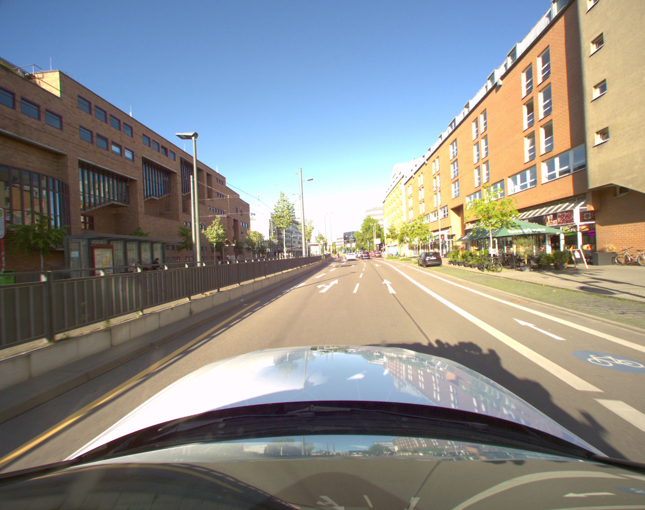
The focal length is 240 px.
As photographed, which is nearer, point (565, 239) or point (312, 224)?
point (565, 239)

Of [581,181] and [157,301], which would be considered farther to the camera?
[581,181]

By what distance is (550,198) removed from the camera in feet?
61.1

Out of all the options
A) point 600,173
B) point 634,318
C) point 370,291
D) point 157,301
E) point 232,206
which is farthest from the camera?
point 232,206

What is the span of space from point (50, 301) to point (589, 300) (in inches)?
484

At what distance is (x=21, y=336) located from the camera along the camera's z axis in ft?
9.74

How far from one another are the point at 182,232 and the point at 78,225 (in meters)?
12.7

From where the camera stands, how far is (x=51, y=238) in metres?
20.5

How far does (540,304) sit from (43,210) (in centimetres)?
3572

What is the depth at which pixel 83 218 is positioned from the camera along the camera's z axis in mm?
30133

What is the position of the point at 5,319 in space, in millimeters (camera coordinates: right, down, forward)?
(-3721, 754, 2795)

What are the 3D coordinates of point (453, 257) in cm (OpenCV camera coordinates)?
(1249, 42, 2380)

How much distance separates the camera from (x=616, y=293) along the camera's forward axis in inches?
296

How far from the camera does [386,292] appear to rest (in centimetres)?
1001

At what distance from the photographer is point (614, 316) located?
564 cm

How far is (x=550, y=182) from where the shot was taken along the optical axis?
1862cm

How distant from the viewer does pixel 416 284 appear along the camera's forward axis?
12360 mm

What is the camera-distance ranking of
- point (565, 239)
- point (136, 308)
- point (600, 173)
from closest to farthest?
point (136, 308) → point (600, 173) → point (565, 239)

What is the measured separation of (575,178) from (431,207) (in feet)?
87.8

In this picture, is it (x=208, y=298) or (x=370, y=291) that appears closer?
(x=208, y=298)

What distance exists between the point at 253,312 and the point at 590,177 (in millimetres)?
21109

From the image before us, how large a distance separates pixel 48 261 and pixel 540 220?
44.9 metres

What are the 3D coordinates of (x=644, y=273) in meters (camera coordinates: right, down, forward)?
(14.56, 0.88, 11.08)
